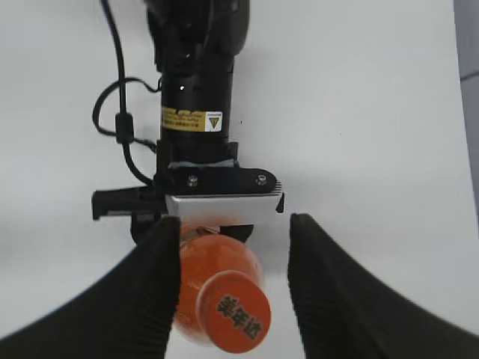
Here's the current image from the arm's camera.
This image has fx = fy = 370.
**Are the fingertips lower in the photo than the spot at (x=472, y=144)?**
yes

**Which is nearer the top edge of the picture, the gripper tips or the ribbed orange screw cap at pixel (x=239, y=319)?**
the gripper tips

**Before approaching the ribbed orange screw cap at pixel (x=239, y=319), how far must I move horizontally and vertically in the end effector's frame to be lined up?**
right by 1 mm / down by 43 mm

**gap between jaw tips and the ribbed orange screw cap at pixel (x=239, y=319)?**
about 44 mm

